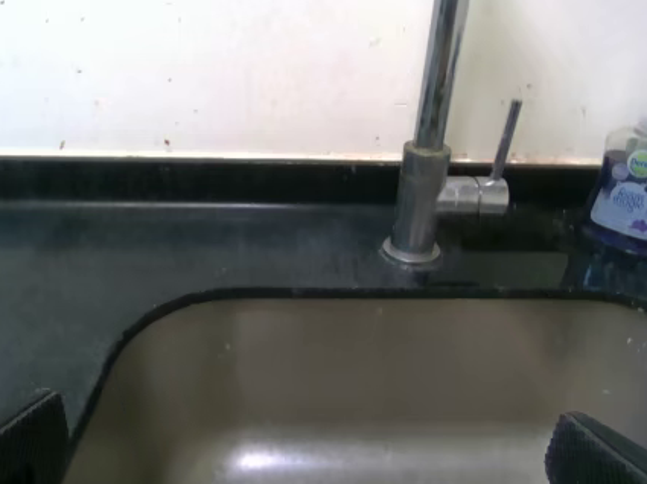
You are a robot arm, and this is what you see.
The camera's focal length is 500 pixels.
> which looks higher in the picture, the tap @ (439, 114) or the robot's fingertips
The tap @ (439, 114).
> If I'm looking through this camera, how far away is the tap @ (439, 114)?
About 0.376 metres.
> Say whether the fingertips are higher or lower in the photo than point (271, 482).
Higher.
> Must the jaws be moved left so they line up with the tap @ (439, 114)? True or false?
False.
